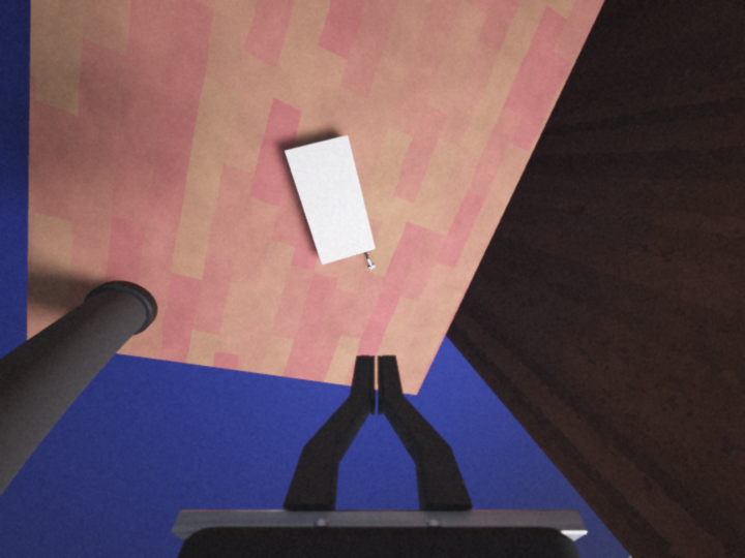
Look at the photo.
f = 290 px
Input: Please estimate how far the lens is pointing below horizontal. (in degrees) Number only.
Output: 65
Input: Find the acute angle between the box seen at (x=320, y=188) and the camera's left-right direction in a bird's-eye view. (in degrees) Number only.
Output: 77
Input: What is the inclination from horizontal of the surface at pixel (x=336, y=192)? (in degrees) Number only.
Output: 0
